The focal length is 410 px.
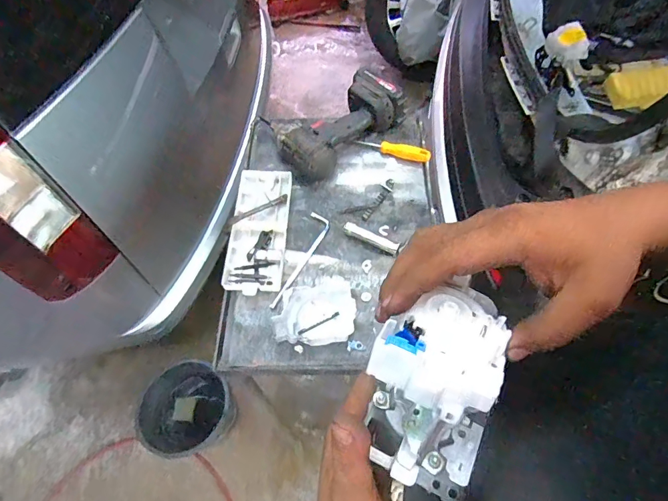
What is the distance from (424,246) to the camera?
0.261m

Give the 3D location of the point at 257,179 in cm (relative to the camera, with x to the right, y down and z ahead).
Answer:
(-13.2, -12.3, 70.9)

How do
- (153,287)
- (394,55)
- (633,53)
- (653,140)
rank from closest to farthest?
(653,140) < (153,287) < (633,53) < (394,55)

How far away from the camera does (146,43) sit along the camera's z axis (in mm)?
1065

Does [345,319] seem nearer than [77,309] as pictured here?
Yes

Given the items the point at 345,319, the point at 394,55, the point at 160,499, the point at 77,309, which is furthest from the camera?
the point at 394,55

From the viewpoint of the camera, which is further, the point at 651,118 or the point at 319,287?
the point at 651,118

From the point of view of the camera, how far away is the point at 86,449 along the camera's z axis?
1.331 m

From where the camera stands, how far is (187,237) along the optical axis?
123.7cm

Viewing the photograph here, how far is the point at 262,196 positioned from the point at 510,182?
0.722 metres

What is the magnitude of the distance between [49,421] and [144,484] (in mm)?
435

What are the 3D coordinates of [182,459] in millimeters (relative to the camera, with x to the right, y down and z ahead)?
(-452, 624, 1234)

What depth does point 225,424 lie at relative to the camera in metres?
1.309

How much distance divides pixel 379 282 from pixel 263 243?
19.2 cm

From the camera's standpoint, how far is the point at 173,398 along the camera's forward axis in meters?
1.303

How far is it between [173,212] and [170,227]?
52mm

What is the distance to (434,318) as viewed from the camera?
0.256 m

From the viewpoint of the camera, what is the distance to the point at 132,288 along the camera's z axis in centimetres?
104.5

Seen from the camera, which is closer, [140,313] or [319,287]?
[319,287]

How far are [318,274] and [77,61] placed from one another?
2.572 feet

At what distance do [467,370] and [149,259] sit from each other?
103.8 cm

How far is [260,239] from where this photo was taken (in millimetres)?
650

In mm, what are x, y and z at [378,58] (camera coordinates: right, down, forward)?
(240, -1040, 2192)
